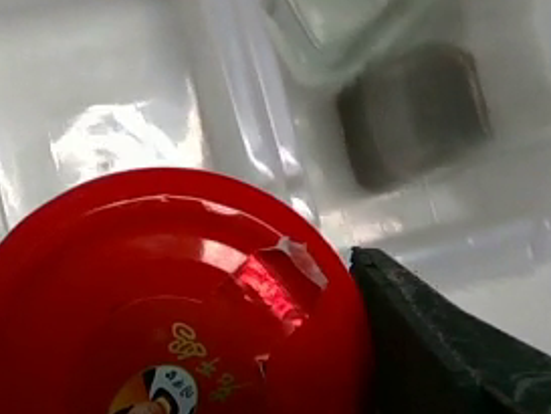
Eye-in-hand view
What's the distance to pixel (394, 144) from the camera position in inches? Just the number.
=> 13.0
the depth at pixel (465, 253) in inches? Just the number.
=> 13.2
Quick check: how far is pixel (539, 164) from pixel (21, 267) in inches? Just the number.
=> 10.3
